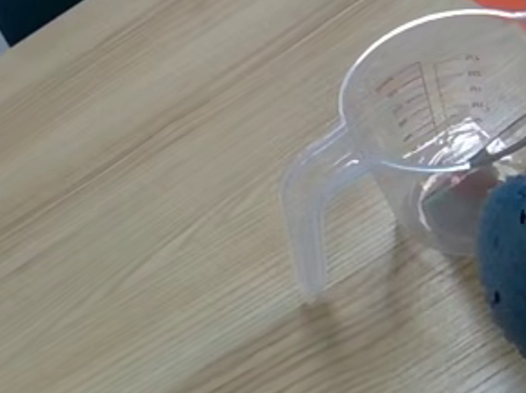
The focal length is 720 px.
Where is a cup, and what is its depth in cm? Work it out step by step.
Position in the image: (434, 91)
Opposite edges: (396, 29), (460, 253)
Size in pixels = sqrt((460 - 396)**2 + (253 - 29)**2) = 233 px
Actual size ~ 10.9 cm
Distance = focal length * actual size / size in pixels = 720 * 10.9 / 233 = 33.7 cm
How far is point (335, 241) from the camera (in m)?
0.378
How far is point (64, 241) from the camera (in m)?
0.466
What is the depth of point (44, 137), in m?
0.547
